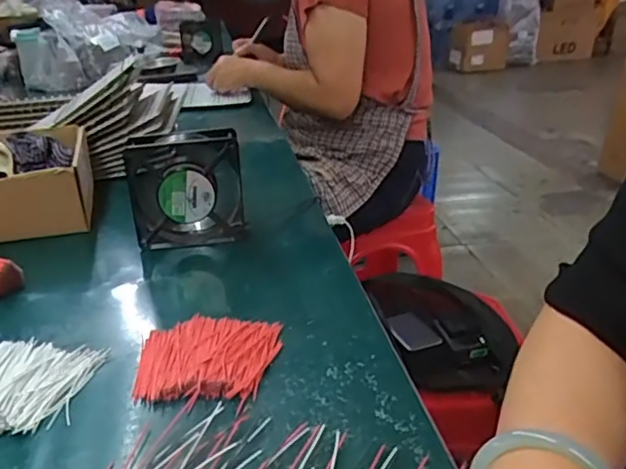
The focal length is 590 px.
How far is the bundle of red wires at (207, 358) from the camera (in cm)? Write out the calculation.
Edge pixels: (141, 347), (282, 346)
True span ≈ 11.1 cm
Apparent span = √((282 - 141)² + (347 - 346)²) = 141 px
Distance from the camera = focal length · true span / apparent span = 590 · 11.1 / 141 = 46.4 cm
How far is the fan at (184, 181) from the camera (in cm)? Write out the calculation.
Edge pixels: (129, 196), (242, 181)
True span ≈ 12.3 cm
Apparent span = √((242 - 129)² + (196 - 181)²) = 114 px
Distance from the camera = focal length · true span / apparent span = 590 · 12.3 / 114 = 63.7 cm
